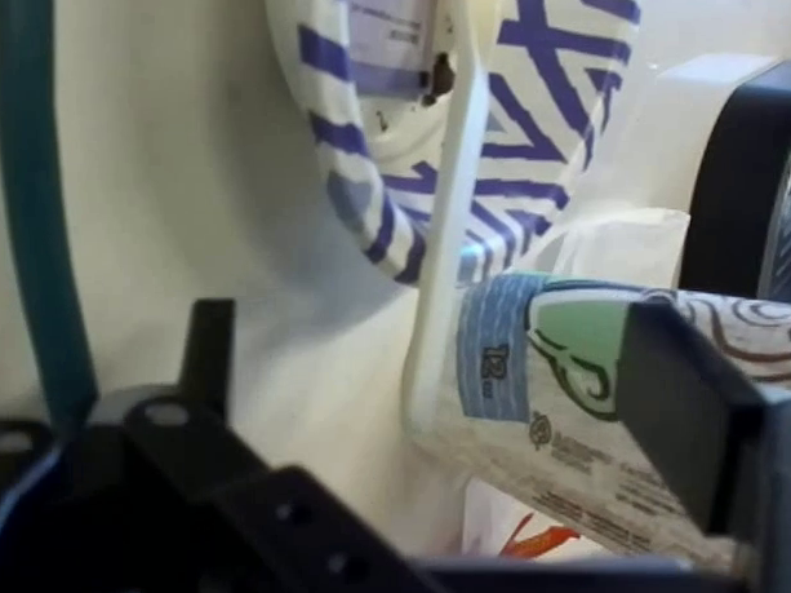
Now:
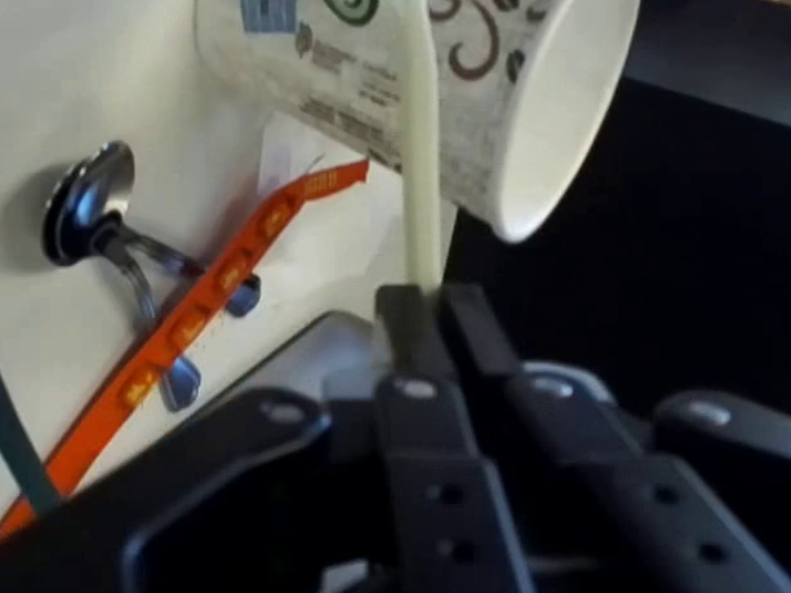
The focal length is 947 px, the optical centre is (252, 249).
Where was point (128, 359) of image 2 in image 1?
out of view
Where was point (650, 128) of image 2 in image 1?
out of view
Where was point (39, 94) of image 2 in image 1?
hidden
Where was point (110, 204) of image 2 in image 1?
out of view
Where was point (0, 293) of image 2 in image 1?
out of view
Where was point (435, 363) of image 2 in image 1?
on the gripper
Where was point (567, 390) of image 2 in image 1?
on the gripper
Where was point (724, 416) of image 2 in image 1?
on the gripper
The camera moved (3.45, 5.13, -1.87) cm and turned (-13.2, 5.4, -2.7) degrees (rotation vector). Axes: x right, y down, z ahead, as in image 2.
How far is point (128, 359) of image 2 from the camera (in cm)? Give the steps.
Match in image 1: out of view, so can't triangulate
Estimated depth ~ 33.7 cm
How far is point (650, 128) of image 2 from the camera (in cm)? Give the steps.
Match in image 1: out of view, so can't triangulate
Estimated depth ~ 47.6 cm
